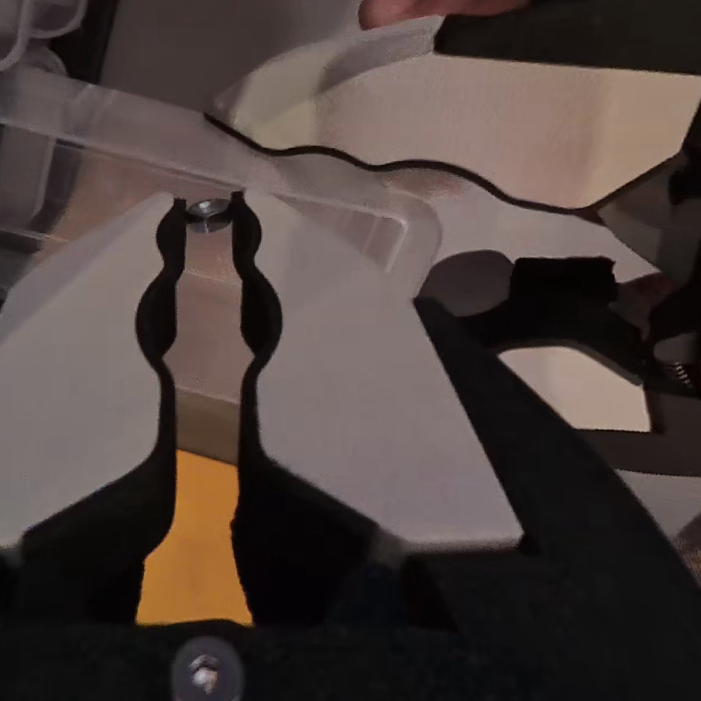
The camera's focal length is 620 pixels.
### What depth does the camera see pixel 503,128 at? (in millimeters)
114 mm

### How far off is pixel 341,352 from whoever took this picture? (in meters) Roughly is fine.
0.09 m

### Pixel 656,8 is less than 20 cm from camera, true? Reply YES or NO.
YES

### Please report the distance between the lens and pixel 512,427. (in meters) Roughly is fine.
0.08 m

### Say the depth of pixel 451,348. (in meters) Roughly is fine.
0.09 m

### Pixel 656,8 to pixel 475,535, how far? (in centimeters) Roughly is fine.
8 cm

